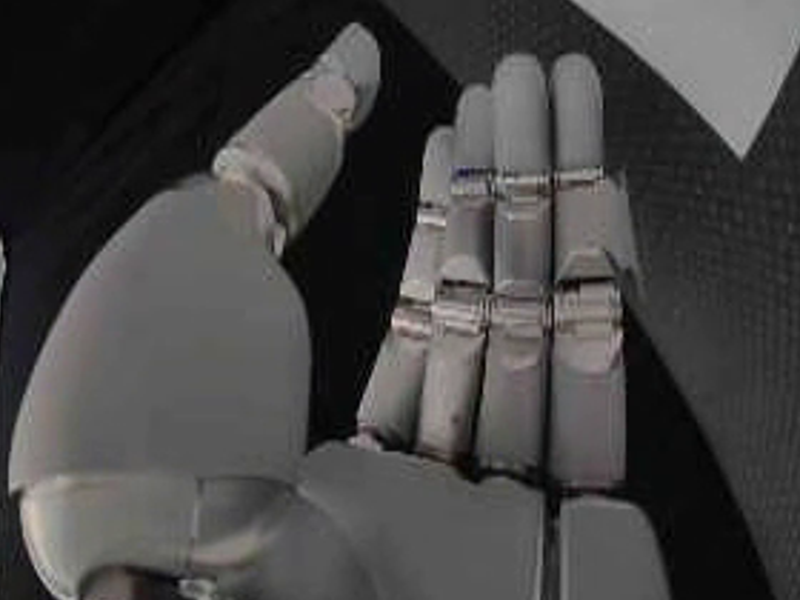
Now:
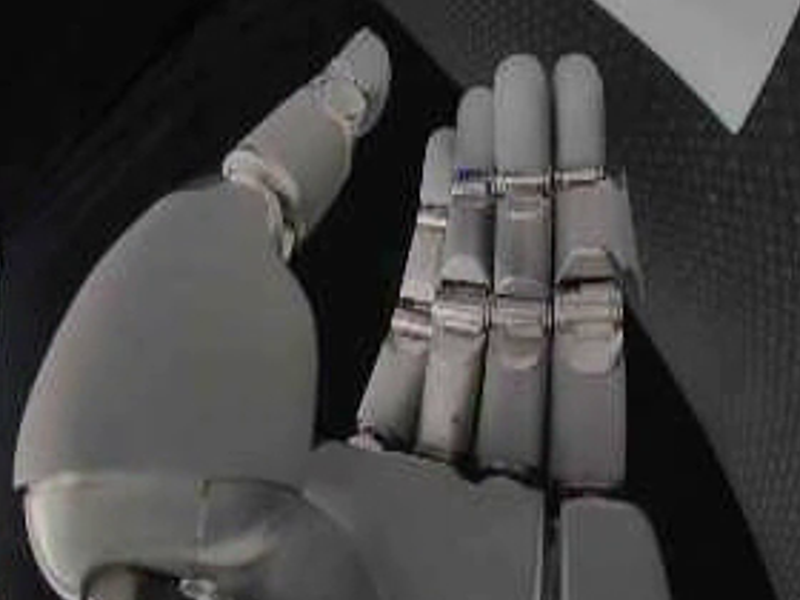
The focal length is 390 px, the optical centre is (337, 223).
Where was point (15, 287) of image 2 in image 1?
[22, 286]
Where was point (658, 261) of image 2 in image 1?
[658, 264]
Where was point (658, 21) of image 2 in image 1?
[662, 50]
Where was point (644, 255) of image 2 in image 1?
[644, 258]
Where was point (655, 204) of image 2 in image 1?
[657, 215]
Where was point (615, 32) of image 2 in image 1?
[622, 57]
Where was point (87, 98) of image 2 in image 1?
[95, 99]
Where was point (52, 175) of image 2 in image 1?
[60, 175]
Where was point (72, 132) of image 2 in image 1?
[80, 133]
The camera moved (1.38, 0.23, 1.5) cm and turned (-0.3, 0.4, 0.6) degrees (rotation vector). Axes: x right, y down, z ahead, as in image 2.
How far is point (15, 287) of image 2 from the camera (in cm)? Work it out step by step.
Same point in image 1: (22, 286)
Lens distortion: too large to triangulate
Depth by eye ≈ 135.4 cm
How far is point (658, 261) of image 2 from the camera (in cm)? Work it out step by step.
Same point in image 1: (658, 264)
Lens distortion: too large to triangulate
Depth by eye ≈ 22.3 cm
